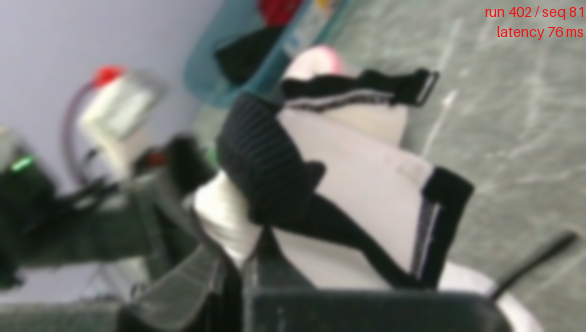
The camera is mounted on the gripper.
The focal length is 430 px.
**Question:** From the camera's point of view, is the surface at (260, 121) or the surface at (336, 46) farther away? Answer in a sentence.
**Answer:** Depth comparison of the surface at (336, 46) and the surface at (260, 121): the farther is the surface at (336, 46).

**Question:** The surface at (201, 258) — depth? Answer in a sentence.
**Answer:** The surface at (201, 258) sits 102 mm from the camera.

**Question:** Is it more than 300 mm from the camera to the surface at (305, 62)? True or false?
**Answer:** true

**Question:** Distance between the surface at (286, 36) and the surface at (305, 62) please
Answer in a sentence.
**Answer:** The Euclidean distance from the surface at (286, 36) to the surface at (305, 62) measures 119 mm.

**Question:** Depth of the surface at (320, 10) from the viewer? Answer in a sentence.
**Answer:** The camera's distance to the surface at (320, 10) comes out to 673 mm.

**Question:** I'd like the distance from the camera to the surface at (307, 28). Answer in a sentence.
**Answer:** Relative to the camera, the surface at (307, 28) sits at a depth of 666 mm.

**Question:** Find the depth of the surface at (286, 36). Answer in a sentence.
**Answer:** In camera coordinates, the surface at (286, 36) has a depth of 643 mm.

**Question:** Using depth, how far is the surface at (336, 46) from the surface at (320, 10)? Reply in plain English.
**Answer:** Straight-line distance, the surface at (336, 46) to the surface at (320, 10): 60 mm.

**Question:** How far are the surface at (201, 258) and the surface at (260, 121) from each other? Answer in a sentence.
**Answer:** The surface at (201, 258) and the surface at (260, 121) sit about 37 mm from each other.

